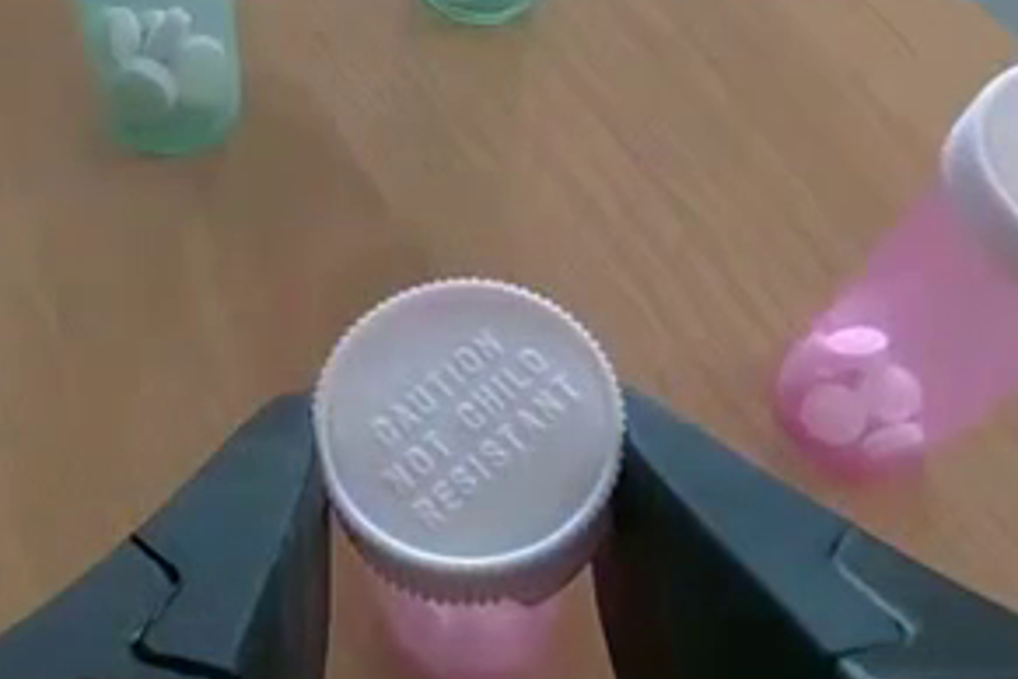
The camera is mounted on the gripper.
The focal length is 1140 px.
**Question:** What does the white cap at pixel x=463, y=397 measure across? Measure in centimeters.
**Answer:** about 2.5 cm

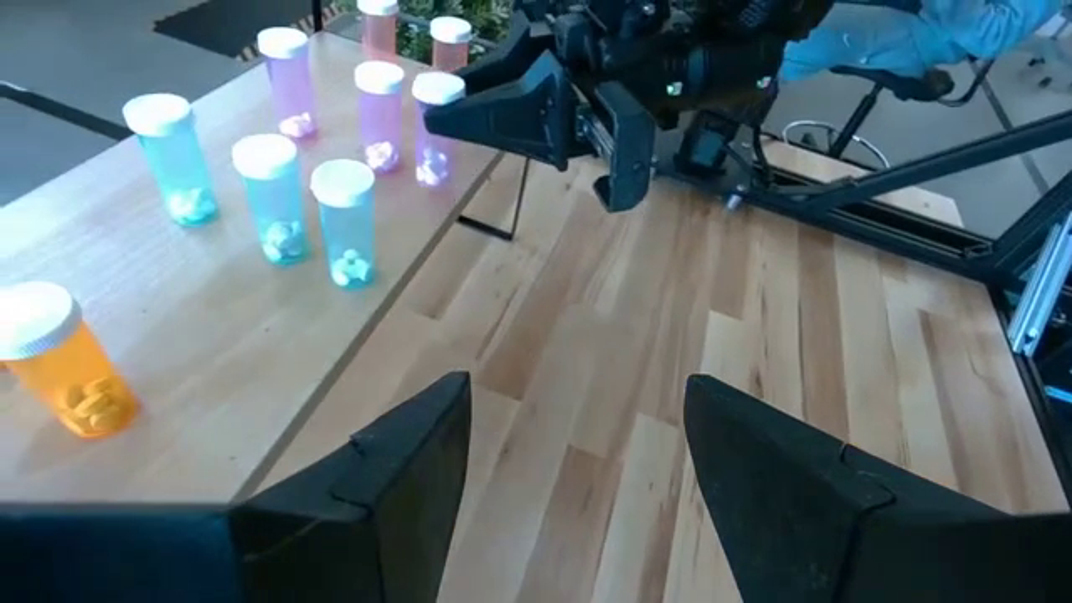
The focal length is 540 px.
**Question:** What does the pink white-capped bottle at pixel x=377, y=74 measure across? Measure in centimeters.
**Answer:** about 2.4 cm

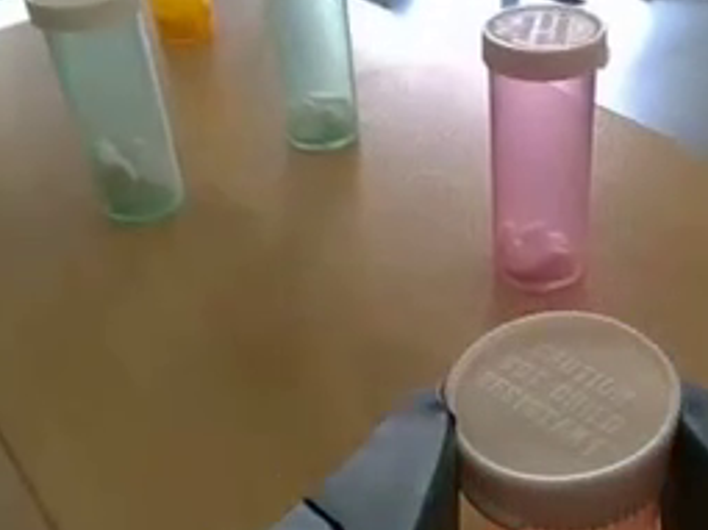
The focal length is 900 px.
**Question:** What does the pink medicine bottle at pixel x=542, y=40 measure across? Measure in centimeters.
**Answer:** about 2.1 cm

